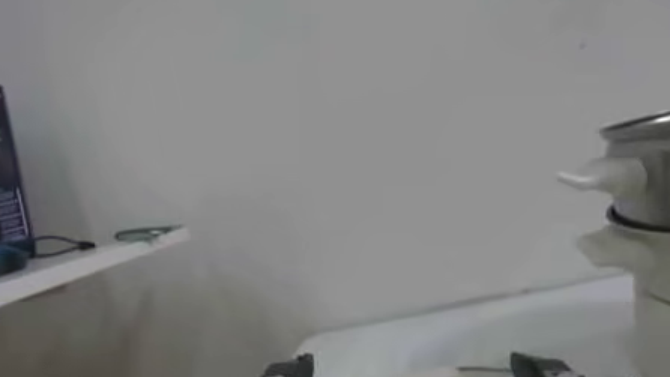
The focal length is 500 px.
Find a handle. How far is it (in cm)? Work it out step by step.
Pixel: (615, 174)
Opposite edges: (558, 177), (646, 177)
Apparent size = 646 - 558 = 88 px
Real size ~ 6.6 cm
Distance = focal length * real size / apparent size = 500 * 6.6 / 88 = 37.5 cm
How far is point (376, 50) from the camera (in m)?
0.692
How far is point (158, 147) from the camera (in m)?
0.756
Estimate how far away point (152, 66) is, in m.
0.732
